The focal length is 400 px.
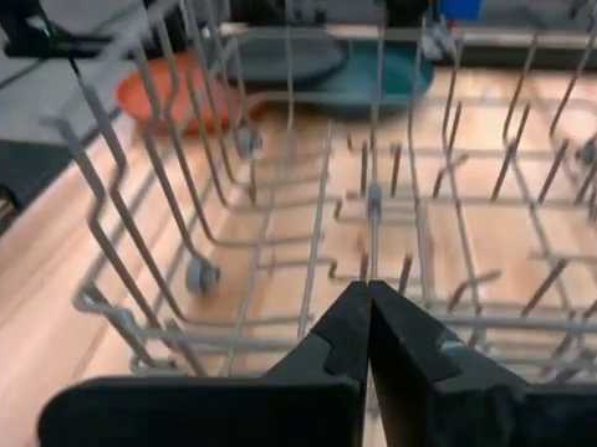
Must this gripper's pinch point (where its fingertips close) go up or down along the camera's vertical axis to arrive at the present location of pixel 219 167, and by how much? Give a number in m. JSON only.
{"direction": "up", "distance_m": 0.078}

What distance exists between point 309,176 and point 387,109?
149mm

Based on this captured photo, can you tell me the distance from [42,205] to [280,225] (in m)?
0.23

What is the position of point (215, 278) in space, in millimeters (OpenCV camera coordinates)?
(-61, 42, 308)

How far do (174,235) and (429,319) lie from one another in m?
0.31

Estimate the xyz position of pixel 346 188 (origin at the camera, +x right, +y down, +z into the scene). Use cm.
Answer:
(4.7, -3.4, 38.6)

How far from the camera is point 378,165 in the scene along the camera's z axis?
410 millimetres

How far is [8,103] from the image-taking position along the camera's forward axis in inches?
91.79

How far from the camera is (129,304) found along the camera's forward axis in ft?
0.99

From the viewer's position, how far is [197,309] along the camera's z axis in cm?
29.5

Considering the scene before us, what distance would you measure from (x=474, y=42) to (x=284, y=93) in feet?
1.22

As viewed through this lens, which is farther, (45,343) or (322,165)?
(322,165)

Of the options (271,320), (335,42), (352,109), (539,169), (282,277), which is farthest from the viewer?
(335,42)

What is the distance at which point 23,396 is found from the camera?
25.5cm

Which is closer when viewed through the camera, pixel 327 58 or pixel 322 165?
pixel 322 165

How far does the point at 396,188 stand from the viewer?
1.246 ft

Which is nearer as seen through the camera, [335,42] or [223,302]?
[223,302]

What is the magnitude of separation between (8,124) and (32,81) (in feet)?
1.77

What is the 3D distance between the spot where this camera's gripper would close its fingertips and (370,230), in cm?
23.8

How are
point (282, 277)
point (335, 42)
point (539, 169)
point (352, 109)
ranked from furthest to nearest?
point (335, 42) > point (352, 109) > point (539, 169) > point (282, 277)

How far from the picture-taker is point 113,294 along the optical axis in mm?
310

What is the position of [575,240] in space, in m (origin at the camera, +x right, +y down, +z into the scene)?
(0.230, 0.014, 0.315)

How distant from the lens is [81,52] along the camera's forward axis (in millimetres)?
683

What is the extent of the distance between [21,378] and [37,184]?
0.23m

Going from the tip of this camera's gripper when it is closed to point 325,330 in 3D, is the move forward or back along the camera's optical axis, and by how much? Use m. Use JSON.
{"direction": "back", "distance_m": 0.035}

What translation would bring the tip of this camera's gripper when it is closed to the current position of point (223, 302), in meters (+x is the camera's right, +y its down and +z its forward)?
(-0.073, 0.038, 0.190)

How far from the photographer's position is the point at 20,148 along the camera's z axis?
47.4 centimetres
